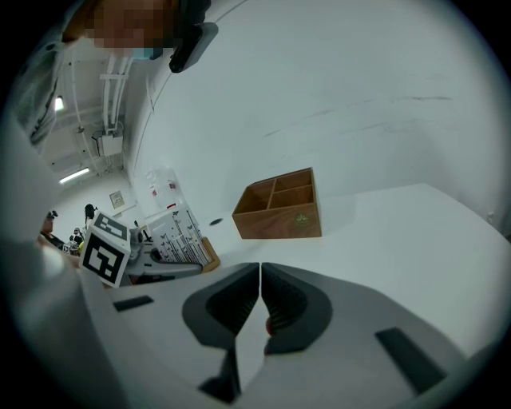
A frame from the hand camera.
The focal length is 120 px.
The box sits 230 millimeters from the camera.
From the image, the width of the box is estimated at 194 millimeters.
